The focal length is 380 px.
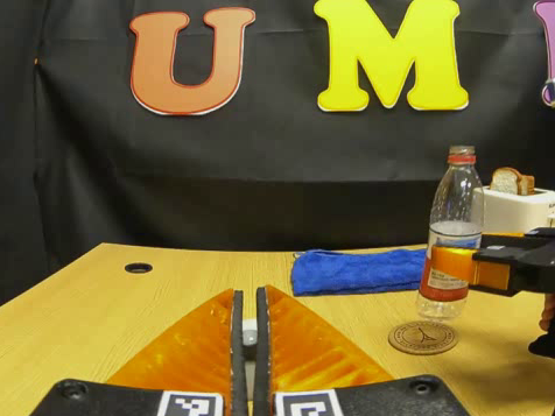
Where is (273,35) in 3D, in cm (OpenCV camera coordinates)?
(-0.5, -42.6, 73.5)

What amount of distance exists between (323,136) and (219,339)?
0.69 metres

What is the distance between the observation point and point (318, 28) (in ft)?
2.37

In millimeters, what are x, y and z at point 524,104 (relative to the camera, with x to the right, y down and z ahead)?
(578, -237, 695)

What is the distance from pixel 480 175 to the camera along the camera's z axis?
742mm

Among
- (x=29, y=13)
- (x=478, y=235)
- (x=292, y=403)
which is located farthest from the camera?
(x=29, y=13)

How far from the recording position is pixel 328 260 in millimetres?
705

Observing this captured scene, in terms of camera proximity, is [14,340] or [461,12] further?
[461,12]

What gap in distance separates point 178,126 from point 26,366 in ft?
2.06

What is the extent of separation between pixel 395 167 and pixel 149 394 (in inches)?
29.41

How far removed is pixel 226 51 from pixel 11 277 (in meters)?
0.81

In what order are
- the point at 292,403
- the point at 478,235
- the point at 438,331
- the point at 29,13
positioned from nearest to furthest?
the point at 292,403 < the point at 478,235 < the point at 438,331 < the point at 29,13

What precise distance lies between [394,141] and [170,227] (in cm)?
53.5

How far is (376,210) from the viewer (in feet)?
2.55

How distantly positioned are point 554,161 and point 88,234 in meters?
1.17

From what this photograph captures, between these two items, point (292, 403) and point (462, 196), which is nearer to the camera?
point (292, 403)

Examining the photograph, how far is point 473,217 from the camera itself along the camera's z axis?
322mm

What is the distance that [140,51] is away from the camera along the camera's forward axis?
75.7 cm

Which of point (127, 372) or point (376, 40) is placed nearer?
point (127, 372)

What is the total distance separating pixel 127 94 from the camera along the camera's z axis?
30.51 inches

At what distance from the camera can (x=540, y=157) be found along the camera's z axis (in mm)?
724

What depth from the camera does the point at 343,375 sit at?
0.308 feet

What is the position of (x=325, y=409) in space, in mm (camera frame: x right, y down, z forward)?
(11, 53, 73)
